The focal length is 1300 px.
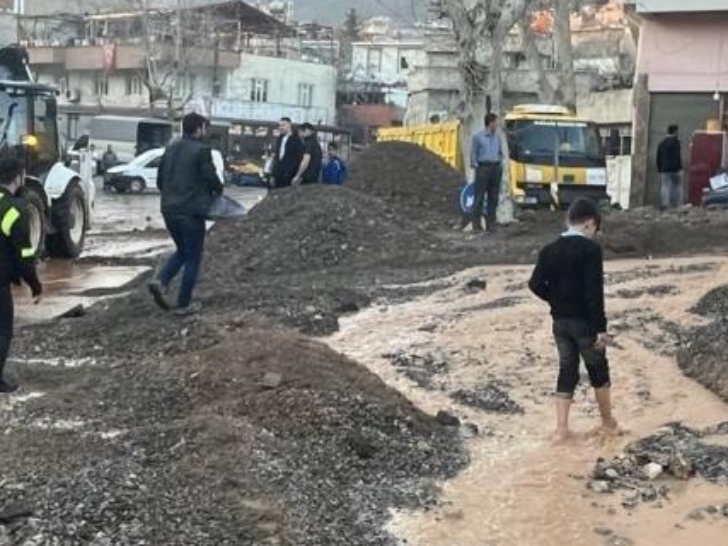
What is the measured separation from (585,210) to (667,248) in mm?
8181

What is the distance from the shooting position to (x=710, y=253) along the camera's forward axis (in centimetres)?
1536

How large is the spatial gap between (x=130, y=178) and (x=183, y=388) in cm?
3299

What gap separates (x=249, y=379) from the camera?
8.10 m

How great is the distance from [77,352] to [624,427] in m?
4.70

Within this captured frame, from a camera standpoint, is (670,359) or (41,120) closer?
(670,359)

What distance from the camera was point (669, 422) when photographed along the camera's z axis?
859cm

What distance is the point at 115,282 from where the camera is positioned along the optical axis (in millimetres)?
16772

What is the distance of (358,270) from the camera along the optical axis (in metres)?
15.8

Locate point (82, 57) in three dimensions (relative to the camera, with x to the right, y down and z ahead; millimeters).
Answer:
(-14803, -11323, 68294)

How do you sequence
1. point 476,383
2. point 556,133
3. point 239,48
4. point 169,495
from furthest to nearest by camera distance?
point 239,48 → point 556,133 → point 476,383 → point 169,495

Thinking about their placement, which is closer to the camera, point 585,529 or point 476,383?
point 585,529

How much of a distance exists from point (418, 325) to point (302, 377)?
368 cm

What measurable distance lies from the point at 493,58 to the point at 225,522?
15.9 m

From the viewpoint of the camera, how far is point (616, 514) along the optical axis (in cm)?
676

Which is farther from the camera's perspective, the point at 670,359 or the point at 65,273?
the point at 65,273

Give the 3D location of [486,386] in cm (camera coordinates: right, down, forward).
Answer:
(90, 84, 959)

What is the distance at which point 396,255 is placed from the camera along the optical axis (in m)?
16.7

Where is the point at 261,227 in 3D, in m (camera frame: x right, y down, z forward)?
(-1.39, -0.61, 17.62)

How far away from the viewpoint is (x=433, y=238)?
17.8m

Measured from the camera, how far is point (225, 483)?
623 centimetres

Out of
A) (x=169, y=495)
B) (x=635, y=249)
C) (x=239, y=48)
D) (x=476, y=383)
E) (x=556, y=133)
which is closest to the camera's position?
(x=169, y=495)

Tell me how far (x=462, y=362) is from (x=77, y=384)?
3049 mm
